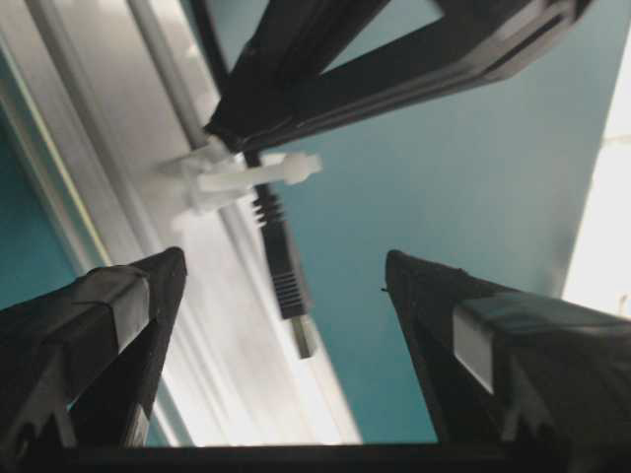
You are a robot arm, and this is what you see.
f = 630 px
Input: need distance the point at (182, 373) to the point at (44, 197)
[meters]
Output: 0.067 meters
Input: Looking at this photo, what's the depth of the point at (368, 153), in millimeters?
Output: 286 millimeters
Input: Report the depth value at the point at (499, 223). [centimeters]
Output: 35.0 centimeters
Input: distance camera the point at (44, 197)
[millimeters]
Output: 186 millimeters
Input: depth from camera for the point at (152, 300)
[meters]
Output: 0.138 meters
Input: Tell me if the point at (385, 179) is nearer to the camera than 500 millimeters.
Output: Yes
